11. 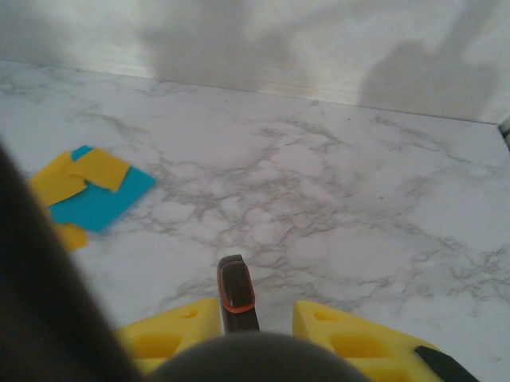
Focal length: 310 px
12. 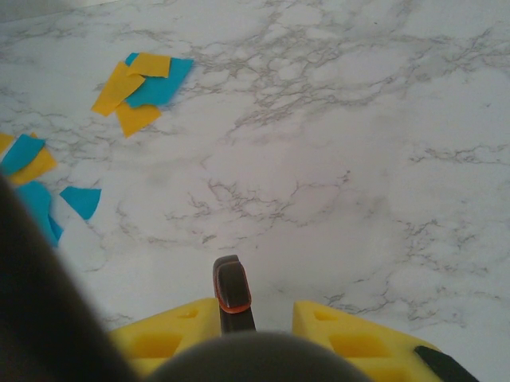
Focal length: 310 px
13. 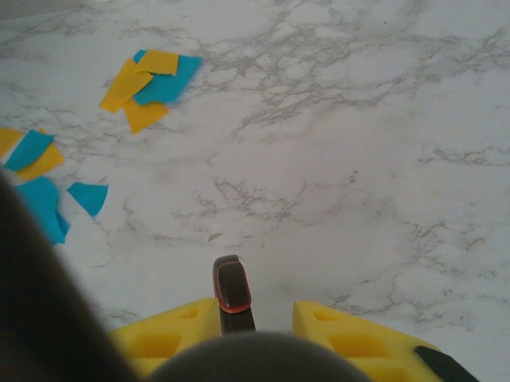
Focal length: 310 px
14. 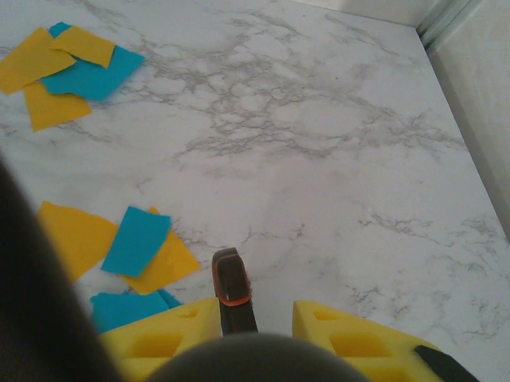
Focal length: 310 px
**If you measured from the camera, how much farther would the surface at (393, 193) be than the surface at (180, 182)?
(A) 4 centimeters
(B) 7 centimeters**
B

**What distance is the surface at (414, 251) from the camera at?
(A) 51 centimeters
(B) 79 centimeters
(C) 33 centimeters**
C

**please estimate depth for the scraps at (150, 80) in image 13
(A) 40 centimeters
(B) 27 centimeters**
A

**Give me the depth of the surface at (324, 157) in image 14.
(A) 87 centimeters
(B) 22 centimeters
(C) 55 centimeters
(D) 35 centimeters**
D

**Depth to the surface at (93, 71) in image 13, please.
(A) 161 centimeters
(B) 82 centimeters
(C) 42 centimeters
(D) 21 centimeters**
C

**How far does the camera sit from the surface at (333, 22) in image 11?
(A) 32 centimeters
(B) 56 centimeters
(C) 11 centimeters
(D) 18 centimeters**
A

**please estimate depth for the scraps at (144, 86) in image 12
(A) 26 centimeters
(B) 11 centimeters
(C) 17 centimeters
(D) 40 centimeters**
D

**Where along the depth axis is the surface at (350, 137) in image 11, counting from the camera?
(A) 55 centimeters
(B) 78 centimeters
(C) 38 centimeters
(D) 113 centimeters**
C

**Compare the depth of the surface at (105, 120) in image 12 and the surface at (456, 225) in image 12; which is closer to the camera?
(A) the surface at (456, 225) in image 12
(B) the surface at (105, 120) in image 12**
A

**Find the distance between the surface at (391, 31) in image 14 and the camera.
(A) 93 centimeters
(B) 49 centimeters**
B

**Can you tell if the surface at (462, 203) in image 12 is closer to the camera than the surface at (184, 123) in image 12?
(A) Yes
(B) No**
A

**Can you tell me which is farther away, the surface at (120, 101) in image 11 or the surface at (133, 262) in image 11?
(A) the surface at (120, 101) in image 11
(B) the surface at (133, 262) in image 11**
A

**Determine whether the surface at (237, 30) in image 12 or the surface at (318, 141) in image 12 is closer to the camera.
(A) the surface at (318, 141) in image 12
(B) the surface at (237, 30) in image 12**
A

